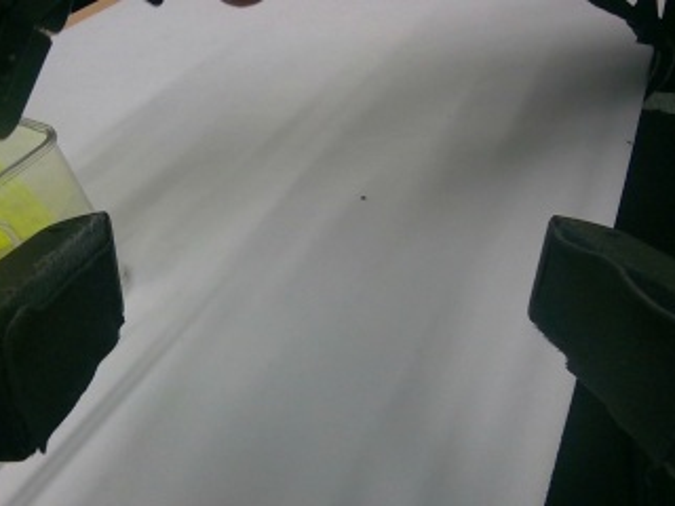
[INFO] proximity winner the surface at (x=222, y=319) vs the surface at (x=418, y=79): the surface at (x=222, y=319)
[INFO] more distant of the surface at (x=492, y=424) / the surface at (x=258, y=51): the surface at (x=258, y=51)
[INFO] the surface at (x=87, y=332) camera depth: 7.9 centimeters
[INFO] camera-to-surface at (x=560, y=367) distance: 16.9 centimeters
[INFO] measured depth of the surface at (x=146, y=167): 26.9 centimeters
